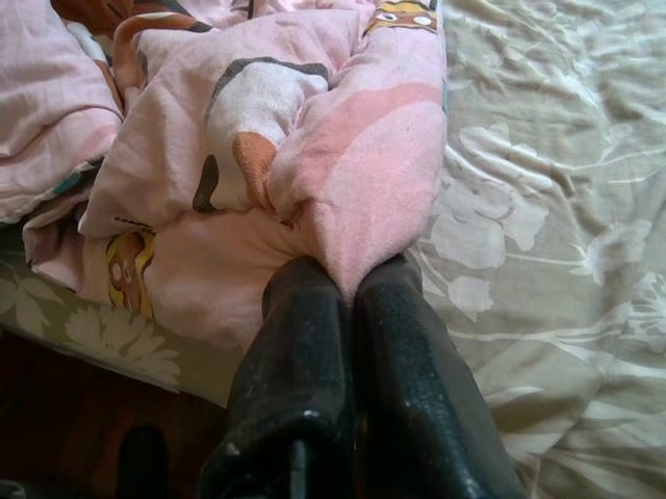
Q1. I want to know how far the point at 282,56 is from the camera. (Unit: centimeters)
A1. About 15.0cm.

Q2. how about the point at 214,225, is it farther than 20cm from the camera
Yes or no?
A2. No.

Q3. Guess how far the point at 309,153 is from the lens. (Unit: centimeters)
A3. About 9.3cm.

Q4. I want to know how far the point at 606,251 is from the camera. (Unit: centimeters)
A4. About 29.0cm.

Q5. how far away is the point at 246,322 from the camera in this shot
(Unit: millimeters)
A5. About 106mm.

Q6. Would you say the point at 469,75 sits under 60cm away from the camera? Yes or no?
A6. Yes.

